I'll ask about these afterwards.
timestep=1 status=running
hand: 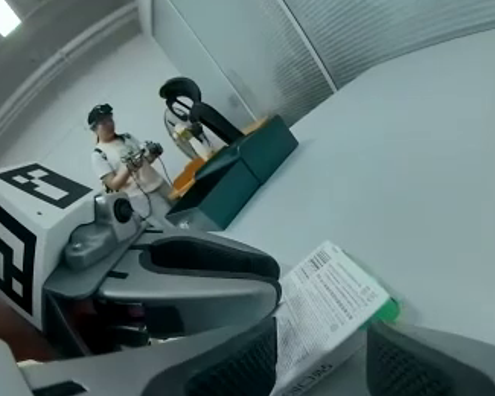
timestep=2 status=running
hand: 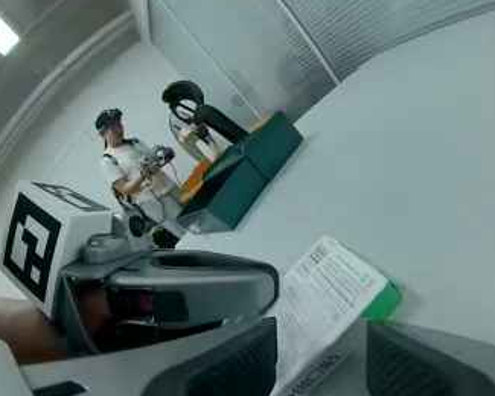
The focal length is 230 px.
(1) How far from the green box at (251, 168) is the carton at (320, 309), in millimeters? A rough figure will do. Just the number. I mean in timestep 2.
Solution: 343
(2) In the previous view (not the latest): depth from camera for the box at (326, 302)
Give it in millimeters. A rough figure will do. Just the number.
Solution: 125
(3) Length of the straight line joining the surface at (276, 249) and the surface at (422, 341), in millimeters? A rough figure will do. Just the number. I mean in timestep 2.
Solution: 201
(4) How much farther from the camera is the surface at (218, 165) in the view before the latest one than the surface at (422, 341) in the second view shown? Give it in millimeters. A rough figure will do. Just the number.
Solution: 488
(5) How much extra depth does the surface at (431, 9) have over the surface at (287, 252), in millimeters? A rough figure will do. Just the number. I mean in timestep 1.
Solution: 244
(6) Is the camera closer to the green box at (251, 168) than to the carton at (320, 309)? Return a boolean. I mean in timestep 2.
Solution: False
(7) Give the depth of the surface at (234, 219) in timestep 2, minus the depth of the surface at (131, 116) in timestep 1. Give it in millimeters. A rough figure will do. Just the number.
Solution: -2842
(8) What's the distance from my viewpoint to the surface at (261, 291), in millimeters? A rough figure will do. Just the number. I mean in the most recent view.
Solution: 135
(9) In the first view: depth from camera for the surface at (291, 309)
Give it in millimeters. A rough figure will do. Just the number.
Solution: 140
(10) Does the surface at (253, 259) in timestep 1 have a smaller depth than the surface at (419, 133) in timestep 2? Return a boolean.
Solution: True
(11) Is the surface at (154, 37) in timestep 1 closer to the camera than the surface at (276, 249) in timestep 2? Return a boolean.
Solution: False
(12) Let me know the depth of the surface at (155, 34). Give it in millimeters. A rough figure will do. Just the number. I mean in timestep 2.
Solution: 2684
